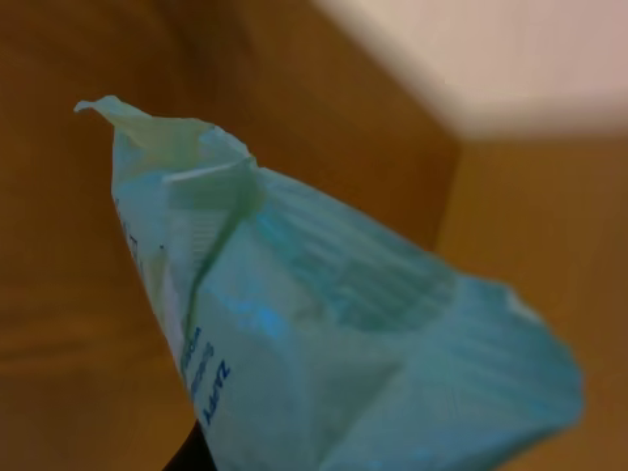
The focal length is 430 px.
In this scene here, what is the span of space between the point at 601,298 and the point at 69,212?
0.48m

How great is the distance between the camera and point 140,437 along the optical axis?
314 millimetres

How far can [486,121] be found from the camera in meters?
0.55

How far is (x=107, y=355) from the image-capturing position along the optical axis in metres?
0.29

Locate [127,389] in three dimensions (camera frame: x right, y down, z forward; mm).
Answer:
(-137, 113, 300)

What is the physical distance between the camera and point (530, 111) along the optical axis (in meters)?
0.49

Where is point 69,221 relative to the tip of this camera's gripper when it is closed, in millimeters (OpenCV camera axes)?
(-146, -43, 161)

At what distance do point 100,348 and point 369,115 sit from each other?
1.086 feet

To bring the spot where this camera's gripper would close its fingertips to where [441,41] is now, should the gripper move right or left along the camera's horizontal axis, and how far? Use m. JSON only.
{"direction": "right", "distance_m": 0.124}

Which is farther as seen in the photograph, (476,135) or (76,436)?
(476,135)

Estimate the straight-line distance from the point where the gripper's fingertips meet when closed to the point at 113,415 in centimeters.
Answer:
26.1

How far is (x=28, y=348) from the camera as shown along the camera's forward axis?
24.8 centimetres

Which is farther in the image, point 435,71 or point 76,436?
point 435,71

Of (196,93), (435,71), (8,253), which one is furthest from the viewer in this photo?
(435,71)

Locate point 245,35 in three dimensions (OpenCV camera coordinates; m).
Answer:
(-0.054, -0.155, 0.325)

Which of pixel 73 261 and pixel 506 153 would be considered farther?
pixel 506 153

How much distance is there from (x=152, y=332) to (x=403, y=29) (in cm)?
33.9

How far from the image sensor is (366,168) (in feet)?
1.49

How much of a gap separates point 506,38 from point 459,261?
27.1cm

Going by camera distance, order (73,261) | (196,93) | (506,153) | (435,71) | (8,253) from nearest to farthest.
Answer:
(8,253) < (73,261) < (196,93) < (435,71) < (506,153)

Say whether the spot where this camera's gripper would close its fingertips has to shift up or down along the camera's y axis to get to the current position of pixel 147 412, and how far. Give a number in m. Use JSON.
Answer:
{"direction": "down", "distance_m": 0.102}

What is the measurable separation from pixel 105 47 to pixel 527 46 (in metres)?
0.34

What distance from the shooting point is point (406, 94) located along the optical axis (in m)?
0.48

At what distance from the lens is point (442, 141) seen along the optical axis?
552 millimetres

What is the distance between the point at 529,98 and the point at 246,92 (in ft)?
1.01

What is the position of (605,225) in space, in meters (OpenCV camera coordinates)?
(0.293, -0.010, 0.456)

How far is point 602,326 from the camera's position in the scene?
1.454 feet
